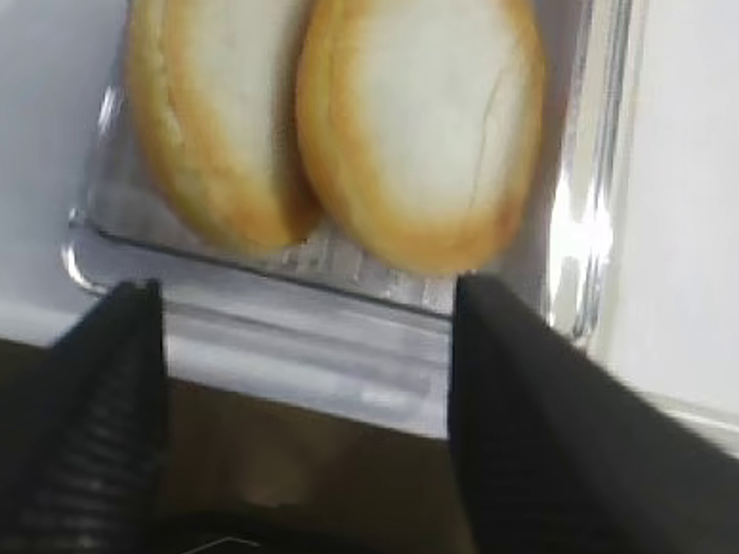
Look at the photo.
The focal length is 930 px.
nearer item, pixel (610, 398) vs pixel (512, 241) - Pixel (610, 398)
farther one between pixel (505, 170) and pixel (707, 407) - Pixel (707, 407)
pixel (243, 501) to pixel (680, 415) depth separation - 0.731 m
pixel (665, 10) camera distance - 0.328 m
